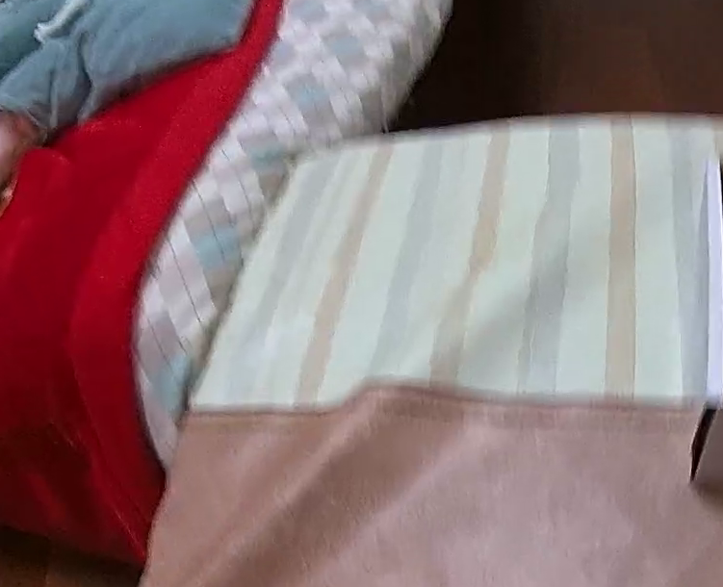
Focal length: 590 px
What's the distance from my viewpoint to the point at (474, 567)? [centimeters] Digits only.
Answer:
21.4
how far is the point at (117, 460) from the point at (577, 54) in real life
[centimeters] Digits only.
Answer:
128.0
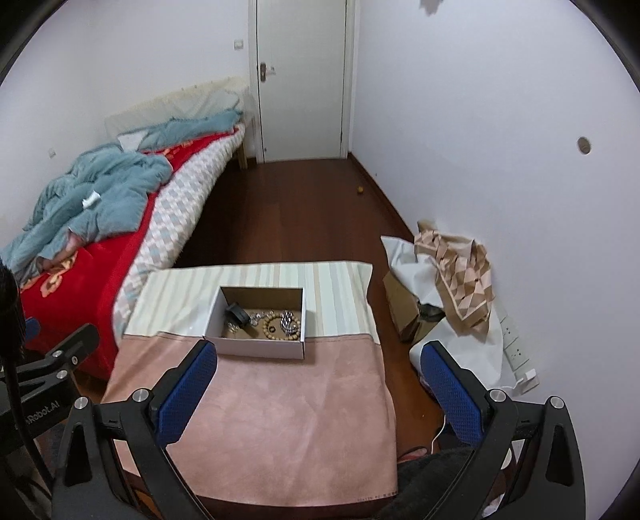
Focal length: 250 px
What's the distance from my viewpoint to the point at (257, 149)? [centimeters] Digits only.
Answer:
220.1
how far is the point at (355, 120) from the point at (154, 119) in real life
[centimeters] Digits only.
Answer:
193.7
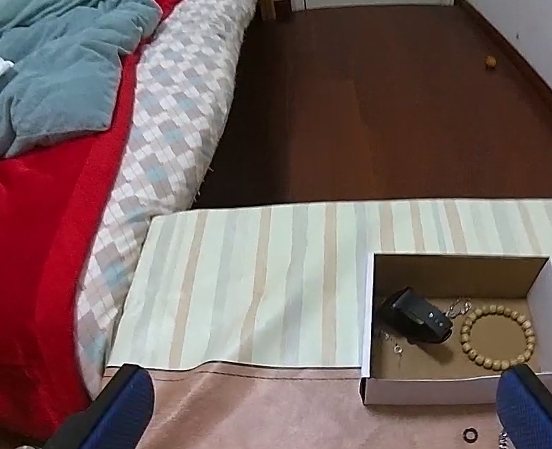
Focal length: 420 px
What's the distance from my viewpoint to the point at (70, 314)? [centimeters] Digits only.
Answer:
41.1
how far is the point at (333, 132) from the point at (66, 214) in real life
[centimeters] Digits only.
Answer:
101.4
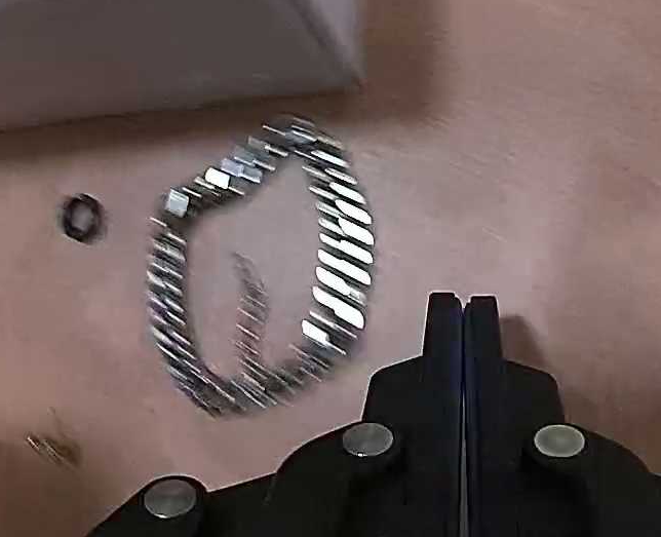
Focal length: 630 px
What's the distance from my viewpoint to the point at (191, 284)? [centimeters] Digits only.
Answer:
16.1
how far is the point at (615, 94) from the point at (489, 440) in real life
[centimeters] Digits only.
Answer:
9.4
